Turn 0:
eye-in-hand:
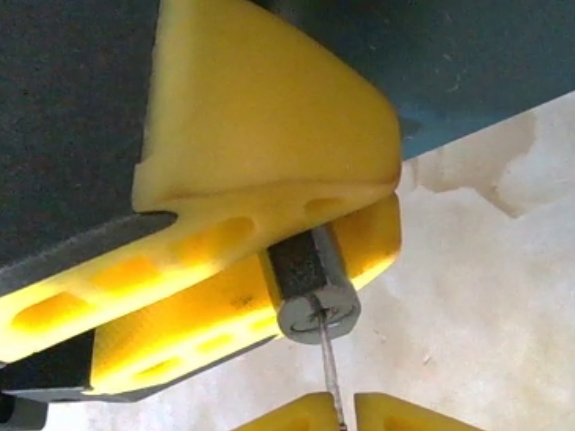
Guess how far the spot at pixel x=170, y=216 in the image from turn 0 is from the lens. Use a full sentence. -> The camera sees the spot at pixel x=170, y=216 in the image from turn 0 at a depth of 7.1 cm.
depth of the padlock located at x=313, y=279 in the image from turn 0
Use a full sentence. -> The camera's distance to the padlock located at x=313, y=279 in the image from turn 0 comes out to 8.9 cm.
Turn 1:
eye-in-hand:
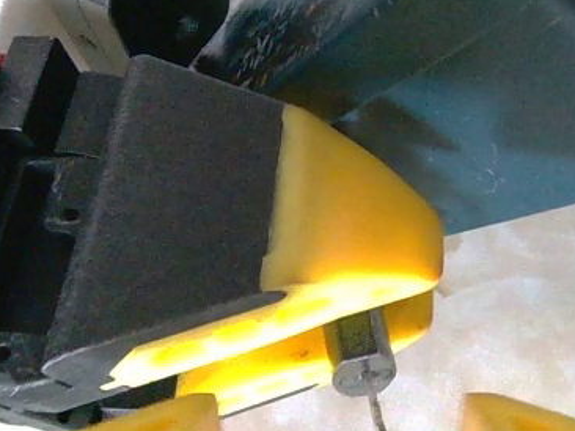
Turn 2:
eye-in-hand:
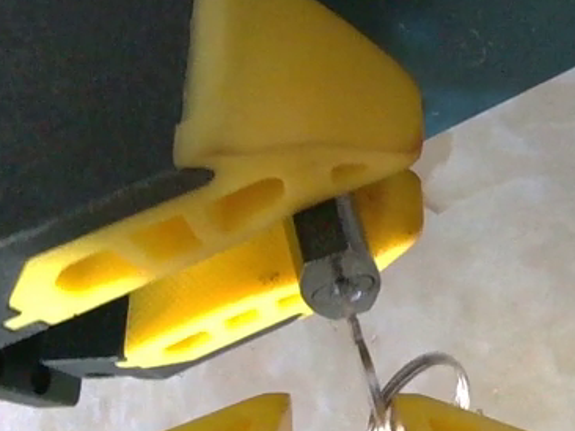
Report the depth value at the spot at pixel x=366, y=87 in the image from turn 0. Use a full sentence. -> The distance between the lens and the spot at pixel x=366, y=87 in the image from turn 0 is 8.8 cm.
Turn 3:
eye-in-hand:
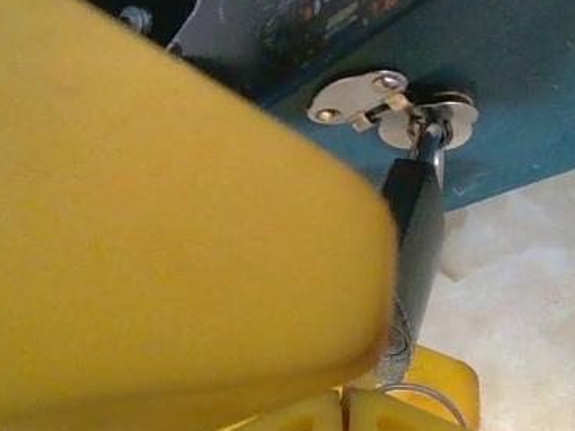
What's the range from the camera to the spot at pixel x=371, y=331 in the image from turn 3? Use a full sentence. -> The camera sees the spot at pixel x=371, y=331 in the image from turn 3 at a depth of 4.3 cm.
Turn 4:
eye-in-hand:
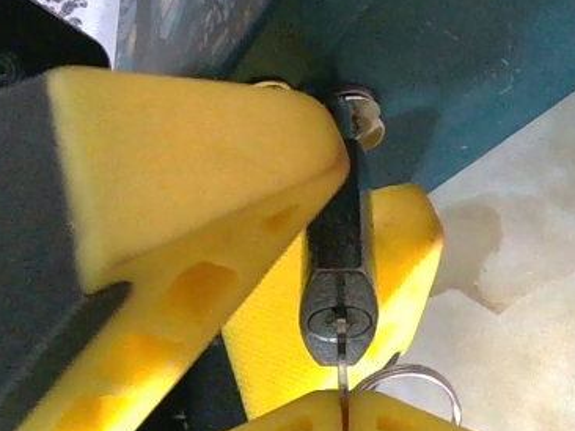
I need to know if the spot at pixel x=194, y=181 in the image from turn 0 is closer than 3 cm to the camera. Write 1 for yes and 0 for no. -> 0
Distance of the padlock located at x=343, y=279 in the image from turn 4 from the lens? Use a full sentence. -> The distance between the lens and the padlock located at x=343, y=279 in the image from turn 4 is 9.9 cm.
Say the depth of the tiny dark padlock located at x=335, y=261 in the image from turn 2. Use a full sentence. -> The distance between the lens and the tiny dark padlock located at x=335, y=261 in the image from turn 2 is 9.7 cm.
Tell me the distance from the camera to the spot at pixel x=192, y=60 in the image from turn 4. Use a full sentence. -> Looking through the camera, the spot at pixel x=192, y=60 in the image from turn 4 is about 13.0 cm away.
